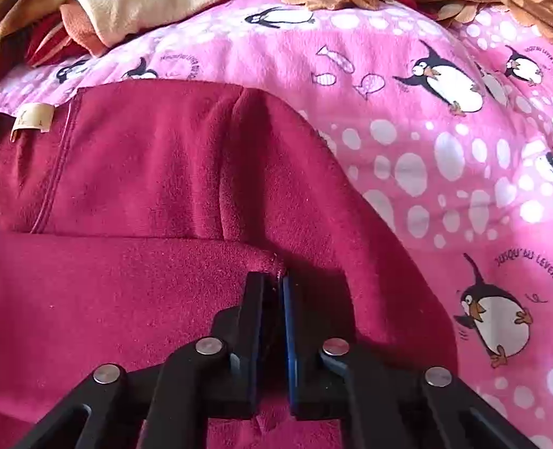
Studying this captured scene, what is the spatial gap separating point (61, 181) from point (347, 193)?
0.146m

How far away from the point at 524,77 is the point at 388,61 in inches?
8.16

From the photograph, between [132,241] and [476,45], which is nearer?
[132,241]

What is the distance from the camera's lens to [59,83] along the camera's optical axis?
224 millimetres

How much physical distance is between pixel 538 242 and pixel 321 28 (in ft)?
0.593

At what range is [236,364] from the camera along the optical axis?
77 millimetres

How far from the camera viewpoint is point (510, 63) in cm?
25.1

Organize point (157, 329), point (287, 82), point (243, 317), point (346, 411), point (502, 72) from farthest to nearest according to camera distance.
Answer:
point (502, 72) → point (287, 82) → point (157, 329) → point (243, 317) → point (346, 411)

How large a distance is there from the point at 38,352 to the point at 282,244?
0.443 feet

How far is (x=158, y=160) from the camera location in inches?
5.31

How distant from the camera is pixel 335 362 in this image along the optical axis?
0.075 metres

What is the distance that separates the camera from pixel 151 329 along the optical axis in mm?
117

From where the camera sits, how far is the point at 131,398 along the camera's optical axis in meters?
0.066

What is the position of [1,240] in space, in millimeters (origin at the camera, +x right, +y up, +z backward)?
(-160, -13, -143)

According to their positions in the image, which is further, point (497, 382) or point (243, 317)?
point (497, 382)

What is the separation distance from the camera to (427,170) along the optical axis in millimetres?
151

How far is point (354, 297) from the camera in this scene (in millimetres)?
104

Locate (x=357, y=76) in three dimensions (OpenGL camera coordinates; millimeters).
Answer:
(46, 83, -169)

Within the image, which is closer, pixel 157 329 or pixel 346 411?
pixel 346 411

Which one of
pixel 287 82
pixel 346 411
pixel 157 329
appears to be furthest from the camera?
pixel 287 82

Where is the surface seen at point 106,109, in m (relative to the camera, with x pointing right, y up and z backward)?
(-0.090, 0.059, -0.149)

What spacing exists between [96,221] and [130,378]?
9.5cm

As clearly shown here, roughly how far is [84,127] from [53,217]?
5.2 cm
